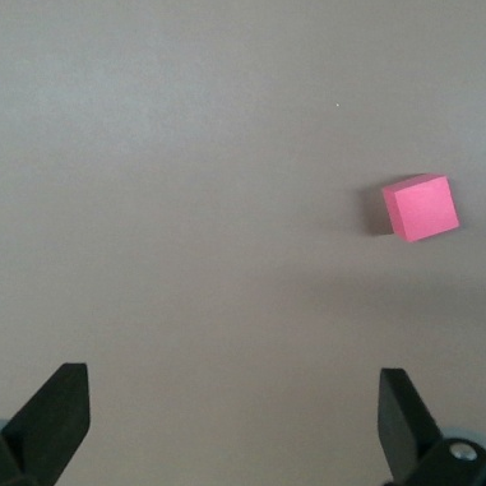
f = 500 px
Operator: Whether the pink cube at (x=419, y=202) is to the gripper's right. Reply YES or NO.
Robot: YES
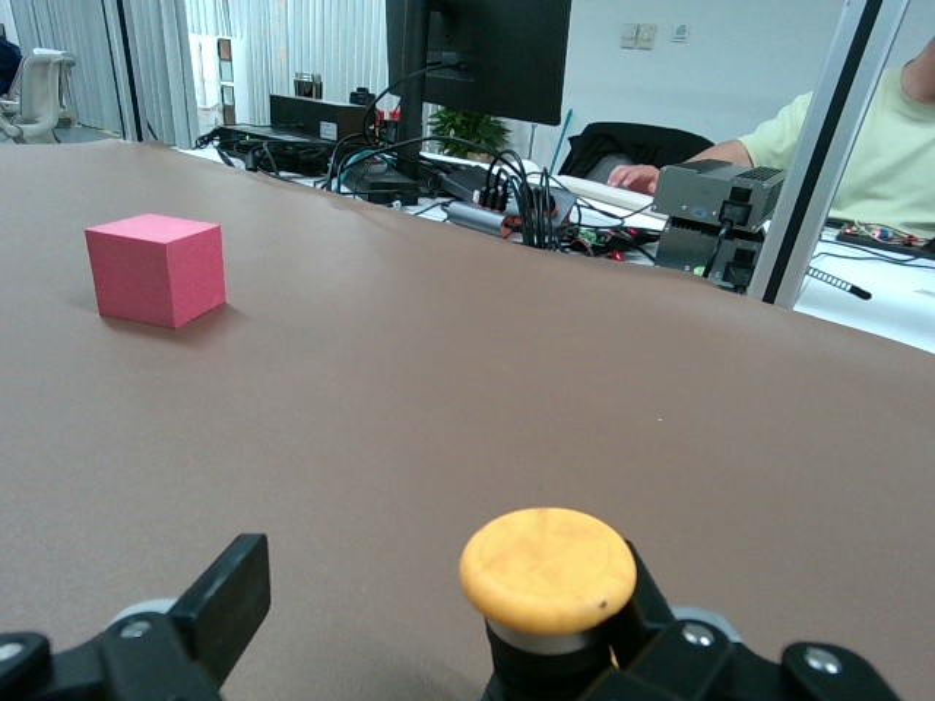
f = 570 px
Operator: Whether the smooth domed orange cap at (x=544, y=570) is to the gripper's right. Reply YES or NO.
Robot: YES
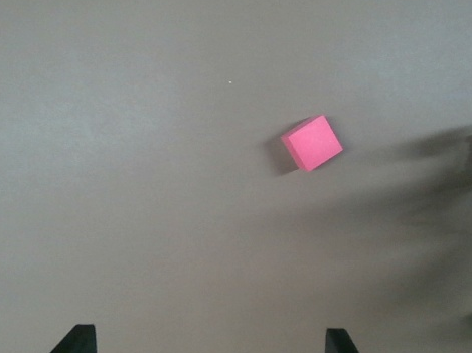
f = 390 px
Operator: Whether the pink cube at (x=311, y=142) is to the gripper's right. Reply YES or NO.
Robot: YES
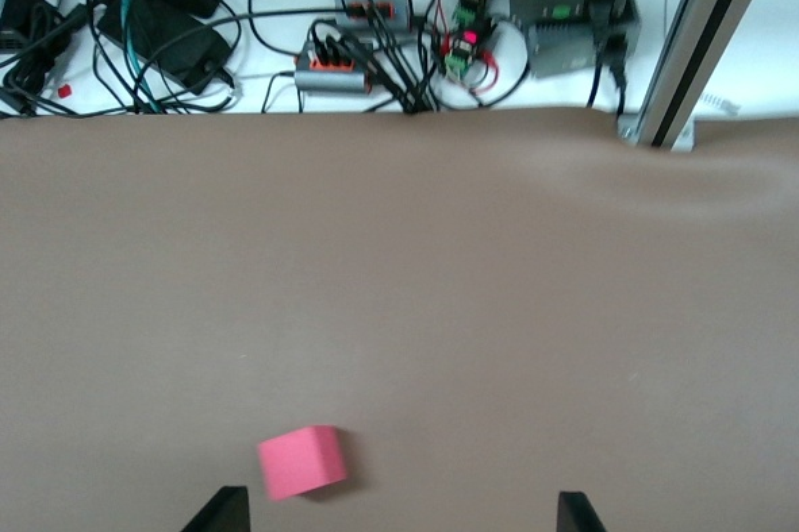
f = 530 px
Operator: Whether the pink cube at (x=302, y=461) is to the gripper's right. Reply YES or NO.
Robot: NO
